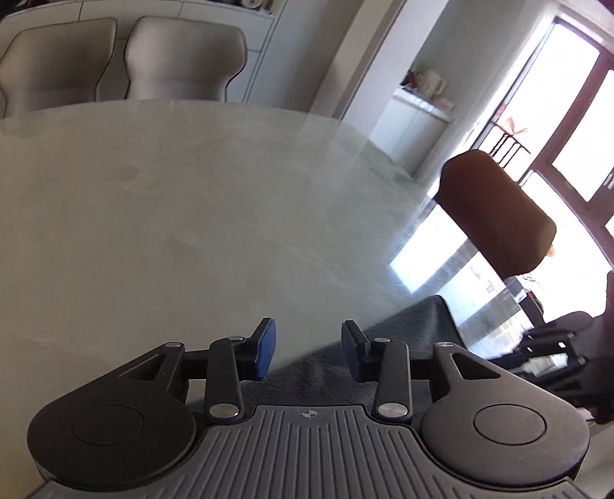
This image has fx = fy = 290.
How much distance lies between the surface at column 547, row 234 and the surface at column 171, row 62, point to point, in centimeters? 139.5 cm
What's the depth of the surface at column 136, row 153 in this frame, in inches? 12.8 in
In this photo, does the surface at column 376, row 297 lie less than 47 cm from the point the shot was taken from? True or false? true
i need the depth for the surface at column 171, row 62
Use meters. 0.756 m
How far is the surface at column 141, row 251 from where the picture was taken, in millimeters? 239 mm
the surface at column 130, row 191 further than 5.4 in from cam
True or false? true
